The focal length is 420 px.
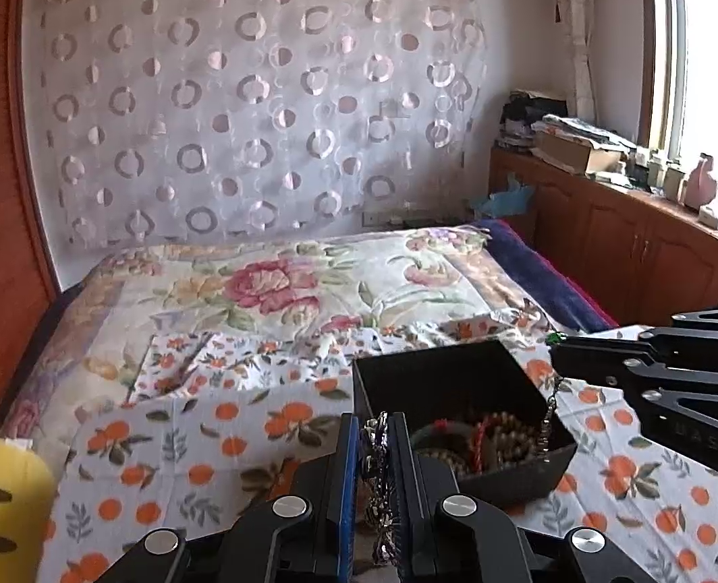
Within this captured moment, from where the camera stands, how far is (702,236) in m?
1.011

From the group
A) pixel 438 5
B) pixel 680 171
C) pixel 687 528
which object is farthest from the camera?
pixel 438 5

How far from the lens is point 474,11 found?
1.777 metres

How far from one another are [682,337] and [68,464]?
1.452 ft

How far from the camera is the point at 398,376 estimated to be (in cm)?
32.2

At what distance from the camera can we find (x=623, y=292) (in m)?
1.414

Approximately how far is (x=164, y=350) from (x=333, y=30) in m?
1.655

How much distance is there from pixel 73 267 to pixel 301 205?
1292 mm

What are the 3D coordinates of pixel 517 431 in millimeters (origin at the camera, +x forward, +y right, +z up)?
(278, 117, -102)

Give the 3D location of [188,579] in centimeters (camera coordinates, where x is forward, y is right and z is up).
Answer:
(6.0, -3.3, -5.4)

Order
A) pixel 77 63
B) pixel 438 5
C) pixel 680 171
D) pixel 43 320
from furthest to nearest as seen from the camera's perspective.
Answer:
pixel 438 5 → pixel 77 63 → pixel 680 171 → pixel 43 320

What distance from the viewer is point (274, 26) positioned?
1637mm

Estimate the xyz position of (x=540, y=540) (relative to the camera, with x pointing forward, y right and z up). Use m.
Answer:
(0.069, 0.038, -0.051)

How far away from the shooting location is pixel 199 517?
24.3 cm

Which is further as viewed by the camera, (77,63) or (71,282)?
(71,282)

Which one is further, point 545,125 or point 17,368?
point 545,125

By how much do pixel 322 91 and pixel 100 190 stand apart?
1.197 meters

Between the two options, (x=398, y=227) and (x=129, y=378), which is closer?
(x=129, y=378)

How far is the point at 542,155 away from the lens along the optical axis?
1830 millimetres

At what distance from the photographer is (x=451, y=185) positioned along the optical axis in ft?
7.169

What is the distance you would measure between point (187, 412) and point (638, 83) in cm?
219.2

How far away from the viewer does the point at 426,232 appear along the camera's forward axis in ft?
4.791

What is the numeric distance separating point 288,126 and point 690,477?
2.000 m
